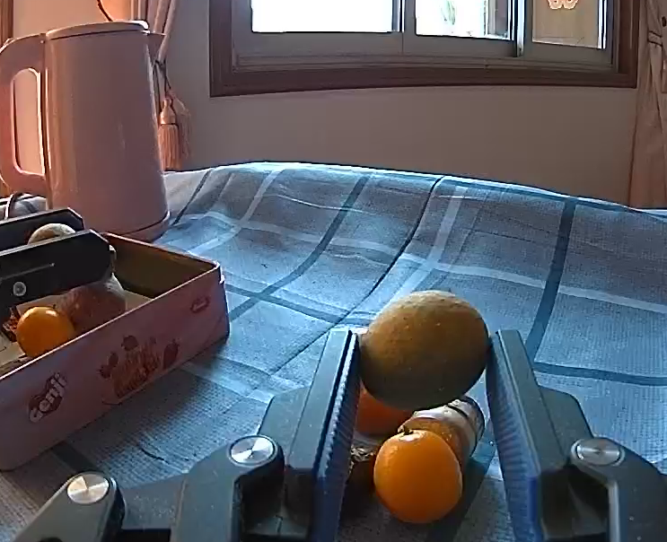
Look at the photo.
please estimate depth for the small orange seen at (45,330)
32.7 cm

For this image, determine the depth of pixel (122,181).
53.8 cm

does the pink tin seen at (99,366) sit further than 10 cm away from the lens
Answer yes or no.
yes

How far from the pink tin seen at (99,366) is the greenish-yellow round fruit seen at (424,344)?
23.3 cm

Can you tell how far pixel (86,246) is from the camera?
18.4 cm

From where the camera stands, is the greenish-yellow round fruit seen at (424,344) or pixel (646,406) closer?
the greenish-yellow round fruit seen at (424,344)

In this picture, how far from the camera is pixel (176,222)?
60.9 cm

